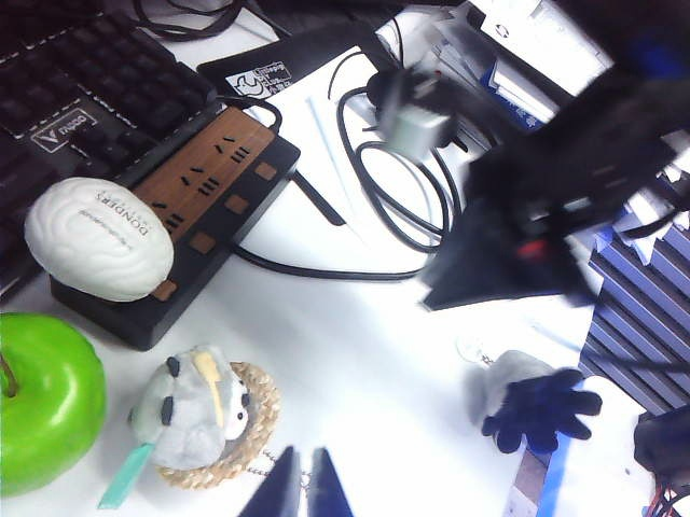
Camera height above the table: 31.1 centimeters.
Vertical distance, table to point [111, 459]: 0.0 centimeters.
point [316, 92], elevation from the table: 0.0 centimeters.
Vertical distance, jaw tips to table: 21.7 centimeters.
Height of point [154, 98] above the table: 4.4 centimeters.
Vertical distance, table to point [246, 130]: 3.9 centimeters.
